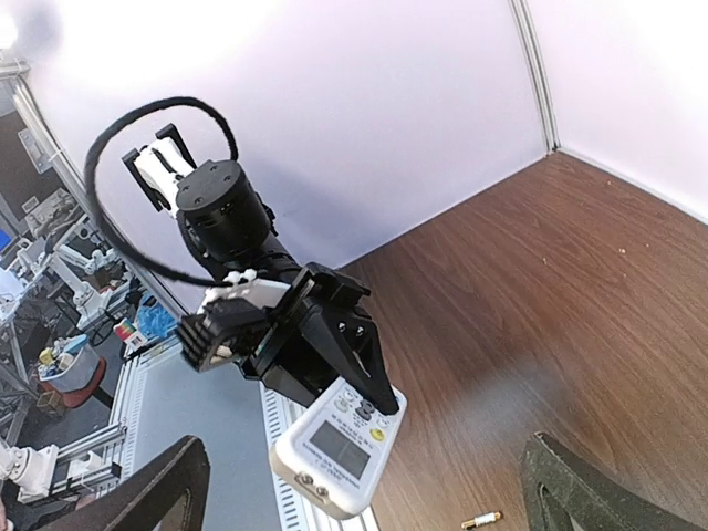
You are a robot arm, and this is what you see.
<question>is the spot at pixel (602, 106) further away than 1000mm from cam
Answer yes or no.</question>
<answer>no</answer>
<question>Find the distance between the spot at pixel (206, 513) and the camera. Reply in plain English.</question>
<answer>I'd estimate 458mm.</answer>
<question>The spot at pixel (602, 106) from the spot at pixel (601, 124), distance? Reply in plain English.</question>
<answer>Around 46mm.</answer>
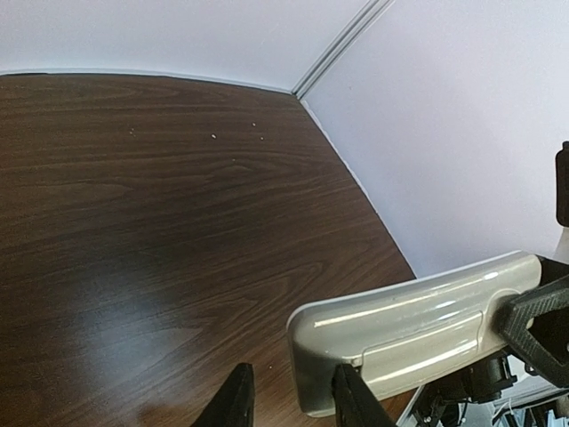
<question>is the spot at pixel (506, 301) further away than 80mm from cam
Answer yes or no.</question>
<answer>yes</answer>
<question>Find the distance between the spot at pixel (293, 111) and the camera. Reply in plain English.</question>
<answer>I'd estimate 683mm.</answer>
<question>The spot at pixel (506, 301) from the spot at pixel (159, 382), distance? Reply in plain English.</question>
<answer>Around 280mm.</answer>
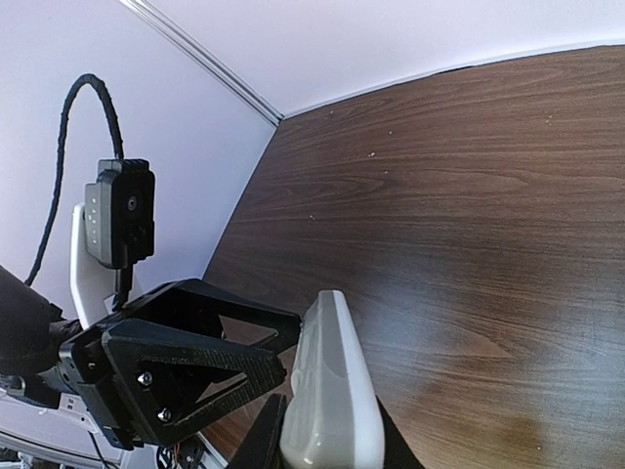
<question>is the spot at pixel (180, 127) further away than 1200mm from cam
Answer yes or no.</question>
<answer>no</answer>
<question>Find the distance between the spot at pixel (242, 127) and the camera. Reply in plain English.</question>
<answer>I'd estimate 823mm.</answer>
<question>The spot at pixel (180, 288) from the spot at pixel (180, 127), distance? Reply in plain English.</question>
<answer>Around 646mm.</answer>
